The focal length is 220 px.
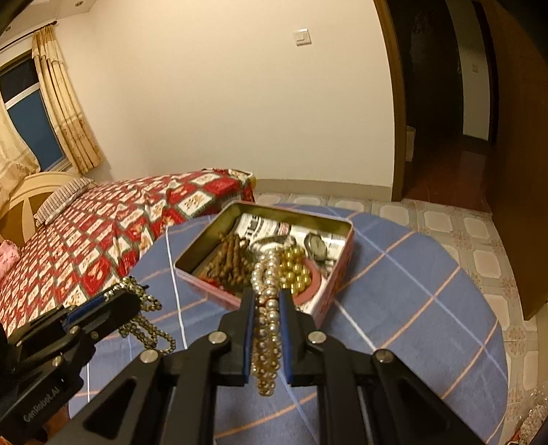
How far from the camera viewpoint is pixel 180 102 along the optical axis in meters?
1.46

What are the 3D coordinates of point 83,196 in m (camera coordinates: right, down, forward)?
(-1.434, -0.235, 1.219)

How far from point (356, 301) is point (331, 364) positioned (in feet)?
0.63

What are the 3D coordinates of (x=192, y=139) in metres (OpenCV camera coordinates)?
(-0.667, -0.697, 1.674)

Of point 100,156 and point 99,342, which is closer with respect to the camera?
point 99,342

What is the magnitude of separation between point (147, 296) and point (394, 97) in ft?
4.32

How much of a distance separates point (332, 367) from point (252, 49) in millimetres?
1486

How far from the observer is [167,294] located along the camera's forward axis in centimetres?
29.6

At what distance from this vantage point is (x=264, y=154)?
1528 millimetres

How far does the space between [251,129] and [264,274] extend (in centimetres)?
146.8

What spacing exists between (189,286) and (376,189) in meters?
1.35

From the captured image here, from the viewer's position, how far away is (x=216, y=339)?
0.07m

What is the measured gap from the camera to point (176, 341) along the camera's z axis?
0.758ft

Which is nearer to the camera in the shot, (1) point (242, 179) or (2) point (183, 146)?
(1) point (242, 179)

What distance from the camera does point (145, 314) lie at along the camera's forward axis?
0.27 m

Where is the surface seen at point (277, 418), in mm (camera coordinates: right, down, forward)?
(6, 178, 145)

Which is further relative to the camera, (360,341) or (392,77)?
(392,77)

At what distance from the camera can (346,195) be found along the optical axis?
57.97 inches

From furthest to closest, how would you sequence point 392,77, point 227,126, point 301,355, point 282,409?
point 227,126
point 392,77
point 282,409
point 301,355

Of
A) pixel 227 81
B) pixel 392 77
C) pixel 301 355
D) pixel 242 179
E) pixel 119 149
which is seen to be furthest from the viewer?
pixel 119 149

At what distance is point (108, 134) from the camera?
1.74 metres

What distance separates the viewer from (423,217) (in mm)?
1143

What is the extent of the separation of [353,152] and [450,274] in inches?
47.02
